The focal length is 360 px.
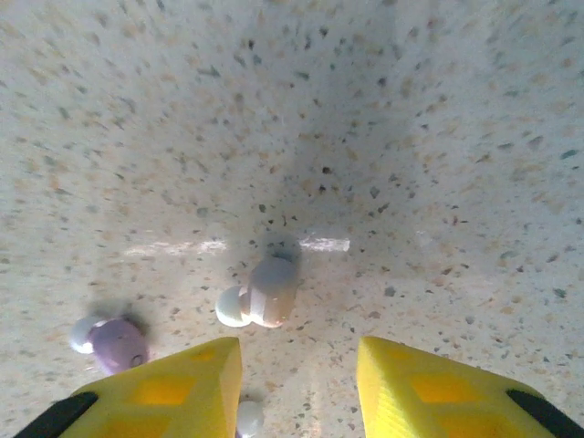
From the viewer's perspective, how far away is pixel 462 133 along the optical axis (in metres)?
0.088

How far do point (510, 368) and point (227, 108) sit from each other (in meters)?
0.124

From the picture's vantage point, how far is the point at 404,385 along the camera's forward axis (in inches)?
2.55

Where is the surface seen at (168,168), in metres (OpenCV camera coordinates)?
(-0.035, -0.015, 0.099)

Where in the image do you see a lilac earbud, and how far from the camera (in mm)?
[114,342], 116 mm

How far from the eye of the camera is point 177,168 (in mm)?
99

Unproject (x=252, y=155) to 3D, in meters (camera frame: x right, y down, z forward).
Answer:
(-0.011, -0.018, 0.095)

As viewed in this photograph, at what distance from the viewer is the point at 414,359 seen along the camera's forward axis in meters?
0.075

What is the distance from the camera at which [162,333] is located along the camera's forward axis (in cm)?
12.7

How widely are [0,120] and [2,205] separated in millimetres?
27

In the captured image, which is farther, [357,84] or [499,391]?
[357,84]

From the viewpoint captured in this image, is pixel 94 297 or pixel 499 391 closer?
pixel 499 391

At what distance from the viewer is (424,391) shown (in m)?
0.070

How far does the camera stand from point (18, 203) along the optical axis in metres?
0.108

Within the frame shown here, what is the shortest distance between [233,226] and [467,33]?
76mm

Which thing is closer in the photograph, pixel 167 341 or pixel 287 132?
pixel 287 132

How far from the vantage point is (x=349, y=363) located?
4.95 inches

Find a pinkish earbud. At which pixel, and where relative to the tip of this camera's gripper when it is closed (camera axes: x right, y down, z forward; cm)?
(265, 292), offset (-0.9, -1.6, 0.5)

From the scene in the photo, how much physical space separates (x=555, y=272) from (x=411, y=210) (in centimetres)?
4.7
